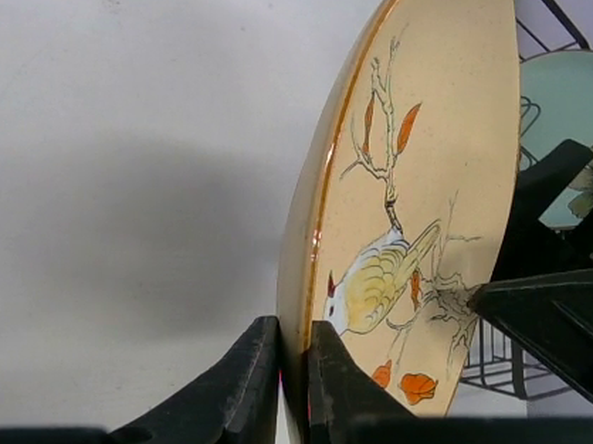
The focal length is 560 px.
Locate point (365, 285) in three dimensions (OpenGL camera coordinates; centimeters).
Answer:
(2.4, -2.2, -18.9)

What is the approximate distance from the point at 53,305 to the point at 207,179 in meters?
0.128

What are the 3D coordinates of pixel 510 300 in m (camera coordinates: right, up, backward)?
(0.092, -0.034, -0.234)

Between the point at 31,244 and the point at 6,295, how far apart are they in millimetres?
28

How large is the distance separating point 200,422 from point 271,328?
0.186 feet

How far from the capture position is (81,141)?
310 millimetres

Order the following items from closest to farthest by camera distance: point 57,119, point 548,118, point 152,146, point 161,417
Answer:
point 161,417 → point 57,119 → point 152,146 → point 548,118

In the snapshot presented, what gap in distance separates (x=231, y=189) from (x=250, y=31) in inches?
4.68

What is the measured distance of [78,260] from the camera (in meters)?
0.300

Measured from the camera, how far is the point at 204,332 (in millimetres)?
356

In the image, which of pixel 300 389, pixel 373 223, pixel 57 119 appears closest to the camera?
pixel 300 389

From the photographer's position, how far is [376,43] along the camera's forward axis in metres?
0.156

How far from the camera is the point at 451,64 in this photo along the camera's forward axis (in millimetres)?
198

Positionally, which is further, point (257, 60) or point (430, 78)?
point (257, 60)

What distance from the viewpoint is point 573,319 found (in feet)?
0.768

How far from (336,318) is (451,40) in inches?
3.97

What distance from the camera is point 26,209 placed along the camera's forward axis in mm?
284

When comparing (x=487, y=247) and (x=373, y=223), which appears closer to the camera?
(x=373, y=223)

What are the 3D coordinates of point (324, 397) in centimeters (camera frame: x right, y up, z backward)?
(0.5, -2.9, -8.8)

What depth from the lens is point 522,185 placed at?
0.326 m

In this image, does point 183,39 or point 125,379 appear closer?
point 125,379

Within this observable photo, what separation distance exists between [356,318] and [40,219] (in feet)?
0.608

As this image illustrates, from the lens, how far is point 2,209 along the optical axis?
10.84 inches
